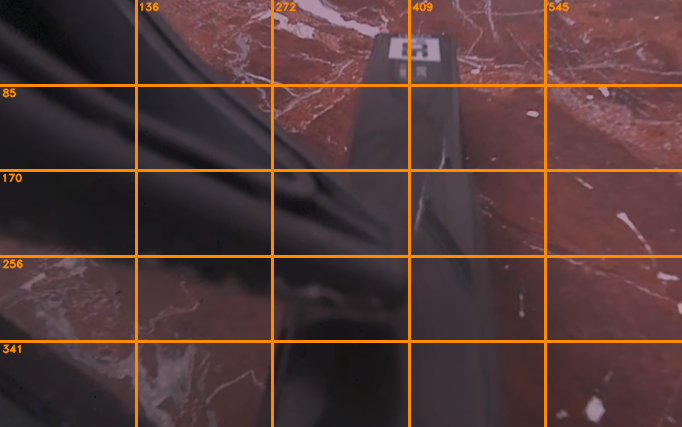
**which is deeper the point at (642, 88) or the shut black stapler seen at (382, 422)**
the point at (642, 88)

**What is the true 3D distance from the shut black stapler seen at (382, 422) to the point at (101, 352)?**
~11.6 centimeters

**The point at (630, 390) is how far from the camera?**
~12.4 centimeters

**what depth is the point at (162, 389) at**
~14.5 centimeters

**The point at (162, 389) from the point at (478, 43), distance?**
~16.1 centimeters

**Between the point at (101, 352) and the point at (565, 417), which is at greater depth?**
the point at (101, 352)

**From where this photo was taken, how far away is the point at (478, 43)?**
~22.5 centimeters

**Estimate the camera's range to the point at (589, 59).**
~20.7 centimeters

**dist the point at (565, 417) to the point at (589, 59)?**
~13.1 centimeters

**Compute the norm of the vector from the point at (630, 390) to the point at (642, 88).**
~10.7 centimeters

